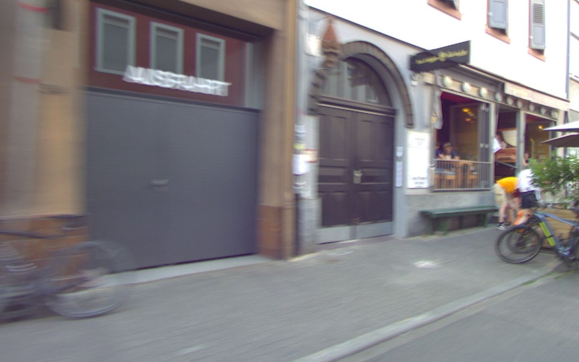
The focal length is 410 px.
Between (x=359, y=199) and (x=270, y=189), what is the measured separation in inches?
86.5

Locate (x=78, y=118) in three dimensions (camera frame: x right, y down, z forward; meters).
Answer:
(-2.35, -0.67, 4.65)

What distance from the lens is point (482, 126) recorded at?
33.5 ft

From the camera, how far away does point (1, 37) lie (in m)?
4.17

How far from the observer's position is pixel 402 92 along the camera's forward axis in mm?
8087

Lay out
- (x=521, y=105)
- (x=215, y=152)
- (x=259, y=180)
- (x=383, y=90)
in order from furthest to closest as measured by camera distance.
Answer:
(x=521, y=105) → (x=383, y=90) → (x=259, y=180) → (x=215, y=152)

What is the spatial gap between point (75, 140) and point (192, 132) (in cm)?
146

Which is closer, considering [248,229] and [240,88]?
[248,229]

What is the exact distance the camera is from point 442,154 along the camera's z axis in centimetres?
982

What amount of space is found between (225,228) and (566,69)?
1351cm

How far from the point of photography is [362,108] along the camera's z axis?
7.76 meters

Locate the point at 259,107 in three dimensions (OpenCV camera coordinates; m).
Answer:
(-0.47, -1.11, 6.41)

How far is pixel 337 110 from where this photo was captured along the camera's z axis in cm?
735

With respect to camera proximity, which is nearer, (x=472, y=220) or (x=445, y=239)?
(x=445, y=239)

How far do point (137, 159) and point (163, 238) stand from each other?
1074 mm

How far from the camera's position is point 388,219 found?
834 cm

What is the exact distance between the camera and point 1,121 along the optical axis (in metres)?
4.17

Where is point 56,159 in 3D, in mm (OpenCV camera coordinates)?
(-2502, -221, 4485)

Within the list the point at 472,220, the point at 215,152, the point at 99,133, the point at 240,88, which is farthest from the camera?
the point at 472,220

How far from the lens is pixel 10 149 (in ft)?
13.4

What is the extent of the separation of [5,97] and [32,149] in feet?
1.76

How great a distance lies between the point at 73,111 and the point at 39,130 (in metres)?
0.38

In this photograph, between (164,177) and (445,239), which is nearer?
(164,177)
